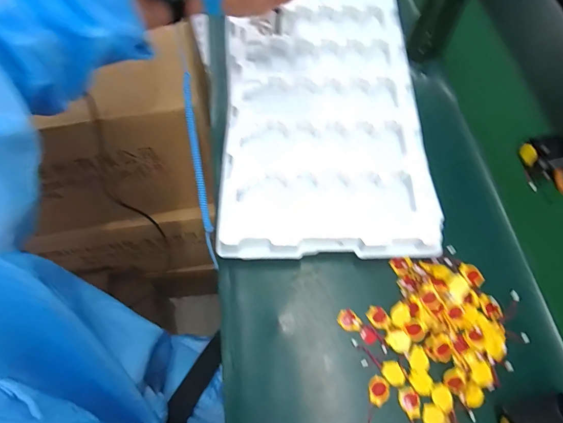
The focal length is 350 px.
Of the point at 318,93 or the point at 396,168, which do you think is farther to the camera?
the point at 318,93

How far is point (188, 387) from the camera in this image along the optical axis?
1.531ft

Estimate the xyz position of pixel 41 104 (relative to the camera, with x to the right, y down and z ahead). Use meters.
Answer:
(-0.218, -0.097, 0.334)

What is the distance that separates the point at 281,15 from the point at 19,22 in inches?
14.30

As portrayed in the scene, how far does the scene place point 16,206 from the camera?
0.905 feet

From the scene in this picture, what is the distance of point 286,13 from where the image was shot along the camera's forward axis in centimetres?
55.1

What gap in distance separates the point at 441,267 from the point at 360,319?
0.111m

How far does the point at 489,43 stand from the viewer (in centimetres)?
68.4

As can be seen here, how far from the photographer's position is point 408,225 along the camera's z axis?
0.390m

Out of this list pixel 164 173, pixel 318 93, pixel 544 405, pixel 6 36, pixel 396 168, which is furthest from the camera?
pixel 164 173

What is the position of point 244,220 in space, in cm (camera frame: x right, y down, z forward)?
(-4.1, 1.0, 40.3)

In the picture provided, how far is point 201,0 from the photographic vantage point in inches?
15.48

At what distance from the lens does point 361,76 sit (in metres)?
0.491

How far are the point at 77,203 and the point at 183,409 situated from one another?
424mm

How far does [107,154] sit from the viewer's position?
1.674ft

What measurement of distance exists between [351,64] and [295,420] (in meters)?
0.454

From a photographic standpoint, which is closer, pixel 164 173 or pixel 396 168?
pixel 396 168

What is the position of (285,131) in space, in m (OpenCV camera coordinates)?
(0.006, -0.104, 0.462)

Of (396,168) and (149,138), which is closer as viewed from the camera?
(396,168)

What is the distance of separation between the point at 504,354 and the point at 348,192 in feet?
0.776

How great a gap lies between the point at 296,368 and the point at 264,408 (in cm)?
4.8

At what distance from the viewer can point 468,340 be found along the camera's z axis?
1.209 feet

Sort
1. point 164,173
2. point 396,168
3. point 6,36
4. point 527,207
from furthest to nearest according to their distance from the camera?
point 527,207 > point 164,173 > point 396,168 > point 6,36
